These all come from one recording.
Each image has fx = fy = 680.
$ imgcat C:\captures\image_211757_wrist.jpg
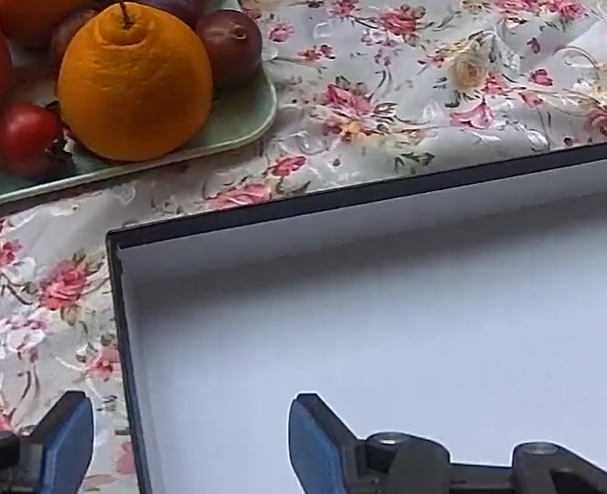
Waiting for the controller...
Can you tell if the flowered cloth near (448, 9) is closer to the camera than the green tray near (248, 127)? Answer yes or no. no
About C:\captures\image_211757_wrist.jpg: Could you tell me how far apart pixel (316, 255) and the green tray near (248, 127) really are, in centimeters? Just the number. 7.4
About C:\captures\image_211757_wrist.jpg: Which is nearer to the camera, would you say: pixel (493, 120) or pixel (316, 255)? pixel (316, 255)
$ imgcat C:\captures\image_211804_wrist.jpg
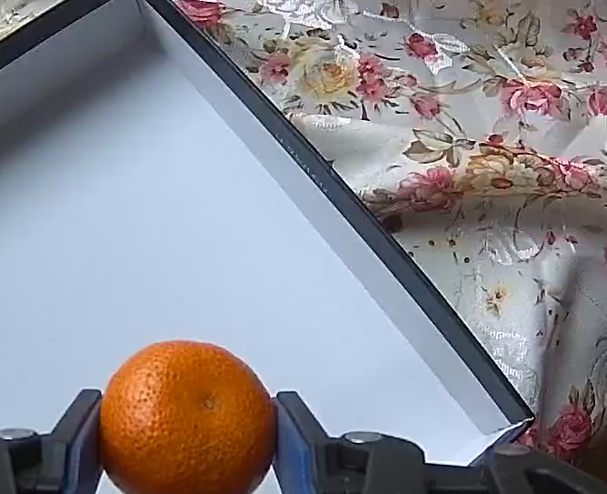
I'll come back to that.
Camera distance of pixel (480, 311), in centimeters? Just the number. 23.1
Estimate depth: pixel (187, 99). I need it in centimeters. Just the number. 26.0
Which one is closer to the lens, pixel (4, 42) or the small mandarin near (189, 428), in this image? small mandarin near (189, 428)
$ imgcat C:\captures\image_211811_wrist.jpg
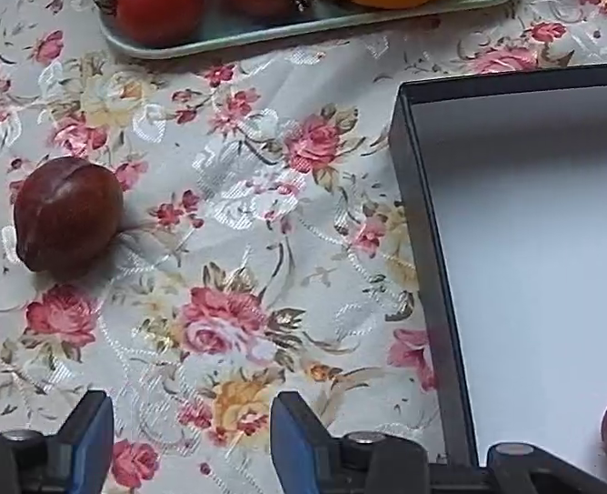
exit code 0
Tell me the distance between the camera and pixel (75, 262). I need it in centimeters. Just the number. 21.9
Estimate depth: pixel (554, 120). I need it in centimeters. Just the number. 23.6
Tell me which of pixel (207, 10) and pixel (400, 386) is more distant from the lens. pixel (207, 10)
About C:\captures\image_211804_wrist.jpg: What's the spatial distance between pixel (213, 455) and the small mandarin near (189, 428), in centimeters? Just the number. 0.7
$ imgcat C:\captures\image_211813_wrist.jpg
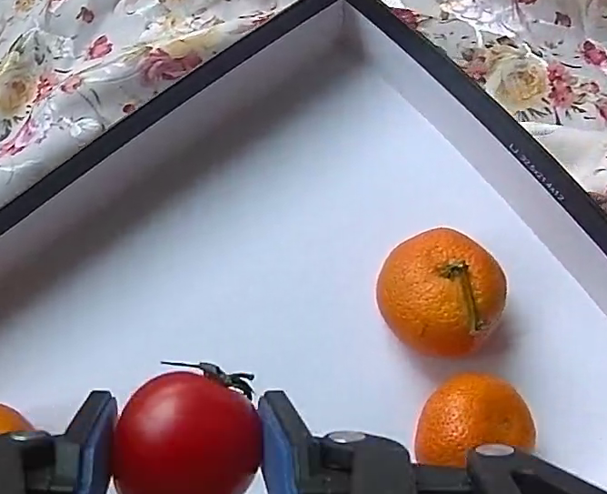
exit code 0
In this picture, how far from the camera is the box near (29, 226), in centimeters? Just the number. 23.7
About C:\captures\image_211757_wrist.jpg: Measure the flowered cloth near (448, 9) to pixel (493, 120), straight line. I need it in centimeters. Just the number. 9.0
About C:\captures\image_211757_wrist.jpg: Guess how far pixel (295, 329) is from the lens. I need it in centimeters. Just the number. 26.8
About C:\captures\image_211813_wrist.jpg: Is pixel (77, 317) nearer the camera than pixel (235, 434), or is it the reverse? pixel (235, 434)
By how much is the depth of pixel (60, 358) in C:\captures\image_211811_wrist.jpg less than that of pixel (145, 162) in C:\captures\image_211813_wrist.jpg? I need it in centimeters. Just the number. 3.6
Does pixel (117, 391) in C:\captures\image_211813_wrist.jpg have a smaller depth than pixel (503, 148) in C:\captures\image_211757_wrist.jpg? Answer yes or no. yes
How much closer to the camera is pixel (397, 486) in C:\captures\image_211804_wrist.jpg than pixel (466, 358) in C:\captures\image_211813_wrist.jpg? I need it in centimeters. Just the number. 15.1
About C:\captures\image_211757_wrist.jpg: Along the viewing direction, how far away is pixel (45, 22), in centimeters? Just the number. 30.7
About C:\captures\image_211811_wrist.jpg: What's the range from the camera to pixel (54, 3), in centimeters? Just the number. 27.0
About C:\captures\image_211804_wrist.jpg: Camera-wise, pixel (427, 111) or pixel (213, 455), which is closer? pixel (213, 455)
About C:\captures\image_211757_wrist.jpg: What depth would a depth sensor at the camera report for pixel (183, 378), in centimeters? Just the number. 25.4
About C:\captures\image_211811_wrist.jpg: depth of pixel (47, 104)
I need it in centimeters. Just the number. 25.2
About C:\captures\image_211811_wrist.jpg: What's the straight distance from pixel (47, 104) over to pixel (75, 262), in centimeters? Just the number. 7.5
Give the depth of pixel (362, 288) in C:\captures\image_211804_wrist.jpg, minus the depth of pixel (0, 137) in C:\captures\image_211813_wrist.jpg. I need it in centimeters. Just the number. -4.8
